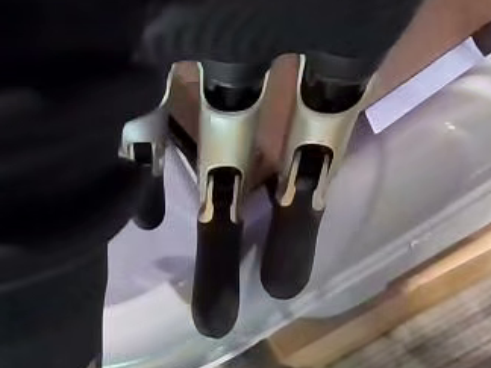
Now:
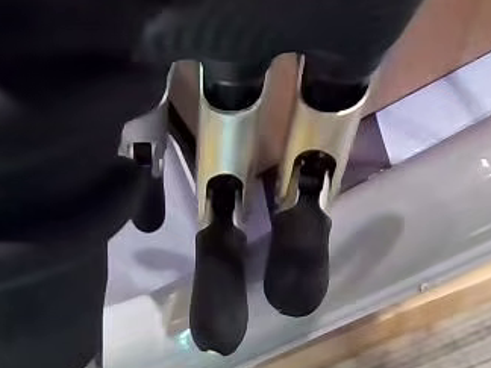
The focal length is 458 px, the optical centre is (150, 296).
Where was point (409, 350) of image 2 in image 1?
[440, 322]
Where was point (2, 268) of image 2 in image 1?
on the gripper
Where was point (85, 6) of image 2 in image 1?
on the gripper
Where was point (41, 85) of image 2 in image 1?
on the gripper
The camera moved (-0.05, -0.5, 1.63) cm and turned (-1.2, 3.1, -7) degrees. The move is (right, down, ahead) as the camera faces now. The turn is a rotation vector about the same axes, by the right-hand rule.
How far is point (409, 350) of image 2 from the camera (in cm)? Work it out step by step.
Match in image 1: (440, 322)
Lens distortion: small
Corrected for the turn = (440, 322) rotated by (1.2, -3.1, 7) degrees = (401, 344)
Parallax in x = 401 - 409 = -8 px, too small to triangulate
Depth by eye ≈ 55.0 cm
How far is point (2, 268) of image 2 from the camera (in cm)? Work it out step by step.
Match in image 1: it moves with the camera, so can't triangulate
Depth by eye ≈ 5.6 cm
